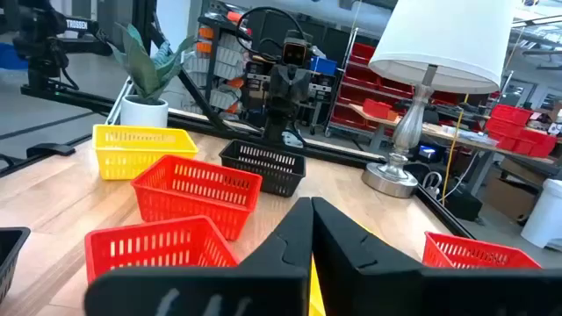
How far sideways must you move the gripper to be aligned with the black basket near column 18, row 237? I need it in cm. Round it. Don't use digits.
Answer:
Twenty-three centimetres to the left
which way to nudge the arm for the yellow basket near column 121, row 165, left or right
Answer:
Left
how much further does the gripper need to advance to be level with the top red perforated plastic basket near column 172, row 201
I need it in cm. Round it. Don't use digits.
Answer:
Twenty centimetres
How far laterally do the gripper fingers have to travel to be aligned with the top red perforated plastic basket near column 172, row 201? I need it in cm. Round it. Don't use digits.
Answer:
Fourteen centimetres to the left
